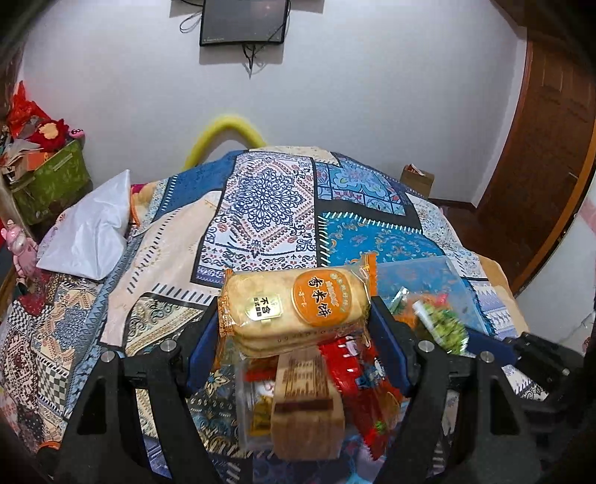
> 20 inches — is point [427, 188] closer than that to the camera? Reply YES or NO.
NO.
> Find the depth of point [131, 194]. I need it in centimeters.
Somewhere near 51.9 centimeters.
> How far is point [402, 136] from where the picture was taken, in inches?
49.4 inches.
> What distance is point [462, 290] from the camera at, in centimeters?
Somewhere near 21.5 centimeters.
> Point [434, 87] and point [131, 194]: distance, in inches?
Approximately 65.0 inches.
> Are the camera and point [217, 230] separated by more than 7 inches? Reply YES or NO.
YES.
